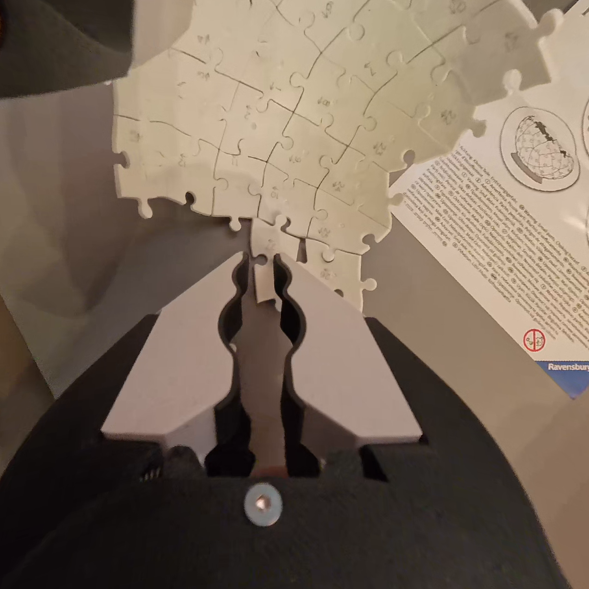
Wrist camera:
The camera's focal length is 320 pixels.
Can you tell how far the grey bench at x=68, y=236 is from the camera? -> Approximately 5.3 in.
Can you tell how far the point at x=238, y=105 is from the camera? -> Approximately 4.9 in.
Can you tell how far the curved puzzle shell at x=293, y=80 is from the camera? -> Approximately 4.9 in.
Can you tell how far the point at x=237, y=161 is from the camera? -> Approximately 5.3 in.
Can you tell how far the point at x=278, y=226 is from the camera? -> Approximately 6.0 in.
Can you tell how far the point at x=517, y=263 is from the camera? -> Approximately 7.2 in.
